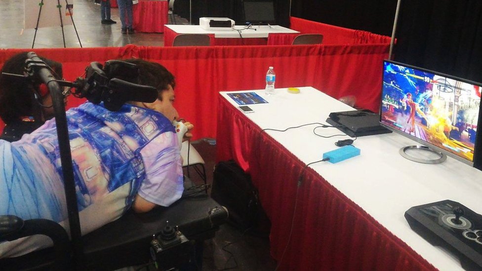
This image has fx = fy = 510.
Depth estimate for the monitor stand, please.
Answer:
About 2.35 metres.
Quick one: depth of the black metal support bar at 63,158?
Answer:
About 1.59 metres.
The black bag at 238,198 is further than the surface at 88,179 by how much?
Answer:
About 1.03 metres.
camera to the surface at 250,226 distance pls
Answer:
About 2.81 metres.
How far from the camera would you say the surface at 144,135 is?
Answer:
About 1.87 metres.
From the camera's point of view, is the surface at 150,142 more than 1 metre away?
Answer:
Yes.
